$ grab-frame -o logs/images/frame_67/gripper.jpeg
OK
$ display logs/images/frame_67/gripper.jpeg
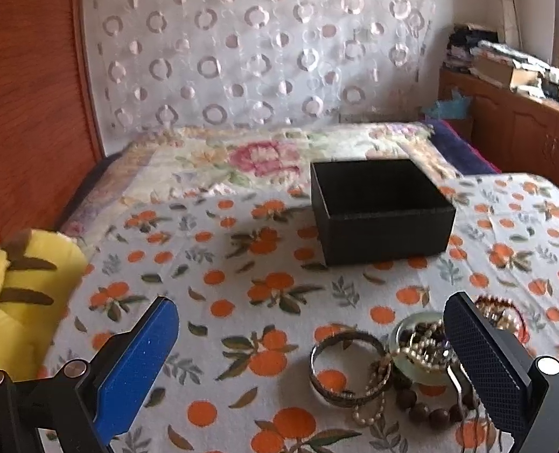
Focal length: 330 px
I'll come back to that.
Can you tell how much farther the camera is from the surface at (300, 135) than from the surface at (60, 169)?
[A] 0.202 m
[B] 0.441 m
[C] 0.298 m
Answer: [B] 0.441 m
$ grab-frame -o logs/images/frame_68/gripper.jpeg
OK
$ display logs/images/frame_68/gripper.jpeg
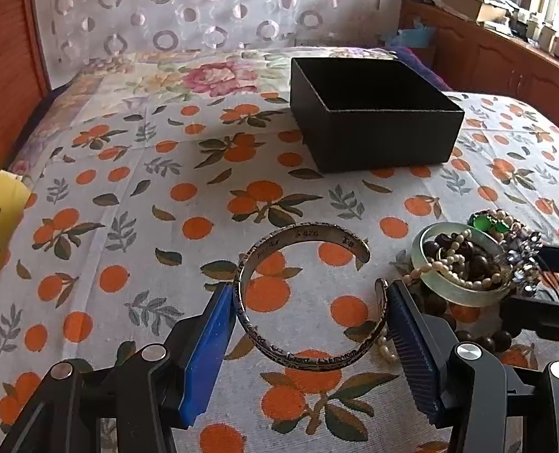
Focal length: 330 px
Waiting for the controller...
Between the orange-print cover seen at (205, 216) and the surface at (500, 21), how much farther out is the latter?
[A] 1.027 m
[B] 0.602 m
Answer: [A] 1.027 m
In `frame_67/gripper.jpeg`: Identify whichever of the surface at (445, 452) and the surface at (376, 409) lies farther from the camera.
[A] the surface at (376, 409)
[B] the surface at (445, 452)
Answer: [A] the surface at (376, 409)
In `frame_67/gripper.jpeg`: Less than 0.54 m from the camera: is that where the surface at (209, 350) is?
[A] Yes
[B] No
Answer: [A] Yes
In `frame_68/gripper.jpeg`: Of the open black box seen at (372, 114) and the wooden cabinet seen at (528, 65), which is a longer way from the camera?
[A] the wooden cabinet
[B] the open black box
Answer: [A] the wooden cabinet
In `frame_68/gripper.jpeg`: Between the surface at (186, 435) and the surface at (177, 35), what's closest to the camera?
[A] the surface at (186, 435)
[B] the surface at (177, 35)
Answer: [A] the surface at (186, 435)
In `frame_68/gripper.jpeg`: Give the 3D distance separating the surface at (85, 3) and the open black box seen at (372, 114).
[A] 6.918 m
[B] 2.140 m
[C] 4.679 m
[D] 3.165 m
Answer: [B] 2.140 m
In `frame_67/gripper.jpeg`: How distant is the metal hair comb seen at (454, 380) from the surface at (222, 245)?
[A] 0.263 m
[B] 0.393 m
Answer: [A] 0.263 m
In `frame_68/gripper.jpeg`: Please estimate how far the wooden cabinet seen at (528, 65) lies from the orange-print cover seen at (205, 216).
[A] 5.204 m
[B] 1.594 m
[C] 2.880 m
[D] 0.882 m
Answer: [B] 1.594 m
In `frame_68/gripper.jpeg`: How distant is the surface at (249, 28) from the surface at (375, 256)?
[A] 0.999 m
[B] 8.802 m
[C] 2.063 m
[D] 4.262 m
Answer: [C] 2.063 m
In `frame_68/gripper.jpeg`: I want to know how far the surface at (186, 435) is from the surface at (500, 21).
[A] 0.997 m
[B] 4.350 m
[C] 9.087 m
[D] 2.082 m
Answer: [D] 2.082 m
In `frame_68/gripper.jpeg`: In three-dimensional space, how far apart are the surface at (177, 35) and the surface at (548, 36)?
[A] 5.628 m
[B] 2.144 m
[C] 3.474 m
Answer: [B] 2.144 m
